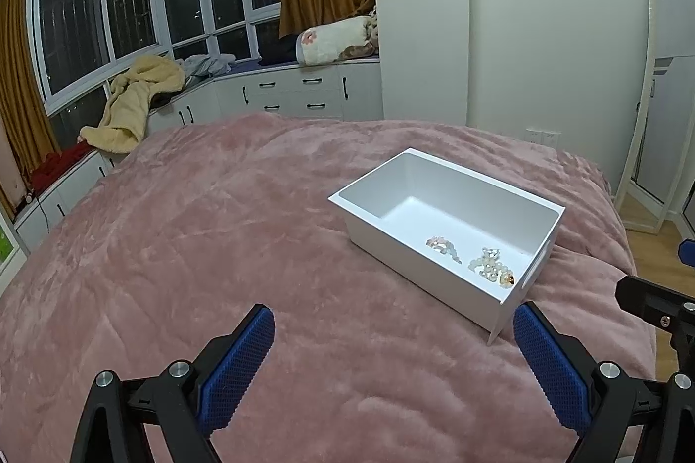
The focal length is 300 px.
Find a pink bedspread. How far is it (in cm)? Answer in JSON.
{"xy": [240, 227], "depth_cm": 52.8}
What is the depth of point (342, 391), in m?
0.306
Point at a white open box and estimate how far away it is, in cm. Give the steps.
Pixel: (507, 190)
Opposite edges: (405, 278), (483, 174)
Size in the image = √((483 − 405)² + (278 − 174)²) = 130 px
Physical size ≈ 19.0 cm
Distance from the camera = focal length × physical size ÷ size in the image = 300 × 19.0 ÷ 130 = 43.8 cm
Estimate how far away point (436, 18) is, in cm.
99.5
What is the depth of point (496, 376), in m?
0.293
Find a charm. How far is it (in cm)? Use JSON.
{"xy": [492, 267], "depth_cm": 43.1}
